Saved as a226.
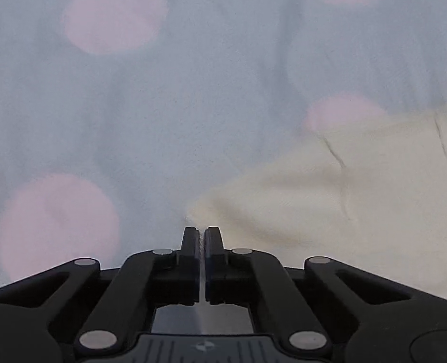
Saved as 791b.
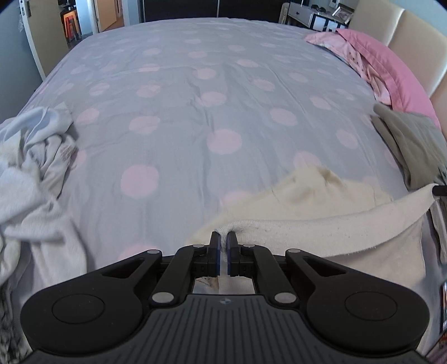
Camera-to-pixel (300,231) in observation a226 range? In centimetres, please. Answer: 19.2cm
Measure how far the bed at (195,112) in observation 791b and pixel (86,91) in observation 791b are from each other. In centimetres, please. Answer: 39.5cm
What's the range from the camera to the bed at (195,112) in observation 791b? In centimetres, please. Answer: 45.7cm
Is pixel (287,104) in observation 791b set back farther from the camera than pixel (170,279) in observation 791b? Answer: yes
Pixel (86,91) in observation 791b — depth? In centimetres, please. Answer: 50.0cm
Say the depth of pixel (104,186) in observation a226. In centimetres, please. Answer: 18.7cm
